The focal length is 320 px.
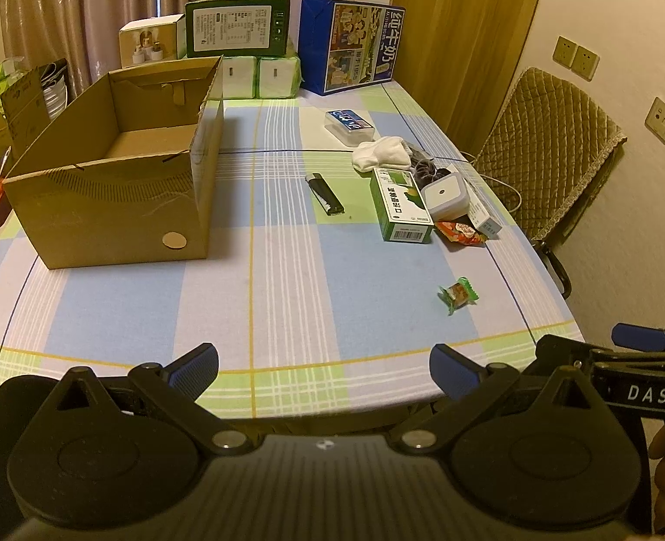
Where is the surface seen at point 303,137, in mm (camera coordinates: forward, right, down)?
(515, -48, -225)

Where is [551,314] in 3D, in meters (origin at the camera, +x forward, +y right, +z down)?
(0.336, 0.275, 0.056)

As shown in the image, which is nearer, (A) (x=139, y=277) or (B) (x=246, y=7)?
(A) (x=139, y=277)

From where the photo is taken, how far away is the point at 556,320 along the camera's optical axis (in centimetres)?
33.2

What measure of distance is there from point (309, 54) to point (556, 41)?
2.562 feet

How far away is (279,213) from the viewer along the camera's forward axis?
0.386 m

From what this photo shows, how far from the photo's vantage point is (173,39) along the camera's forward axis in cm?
47.6

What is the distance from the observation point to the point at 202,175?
301 millimetres

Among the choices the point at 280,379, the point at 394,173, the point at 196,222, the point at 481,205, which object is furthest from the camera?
the point at 394,173

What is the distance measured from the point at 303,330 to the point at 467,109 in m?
1.030

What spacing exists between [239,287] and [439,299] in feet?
0.678

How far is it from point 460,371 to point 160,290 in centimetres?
28.4

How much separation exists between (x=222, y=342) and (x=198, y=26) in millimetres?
580

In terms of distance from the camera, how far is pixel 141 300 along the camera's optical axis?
0.911 feet

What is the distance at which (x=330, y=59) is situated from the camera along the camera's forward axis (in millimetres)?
584

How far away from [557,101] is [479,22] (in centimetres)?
33.3

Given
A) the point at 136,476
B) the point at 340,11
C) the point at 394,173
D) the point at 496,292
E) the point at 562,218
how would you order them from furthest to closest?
1. the point at 562,218
2. the point at 340,11
3. the point at 394,173
4. the point at 496,292
5. the point at 136,476

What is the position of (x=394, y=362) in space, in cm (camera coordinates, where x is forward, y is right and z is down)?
(27.9, 5.6, 8.2)

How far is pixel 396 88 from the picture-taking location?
0.754 meters

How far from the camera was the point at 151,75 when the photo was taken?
40.8 cm

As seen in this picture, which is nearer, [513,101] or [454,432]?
[454,432]

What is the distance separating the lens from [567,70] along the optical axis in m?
0.630

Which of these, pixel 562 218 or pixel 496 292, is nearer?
pixel 496 292
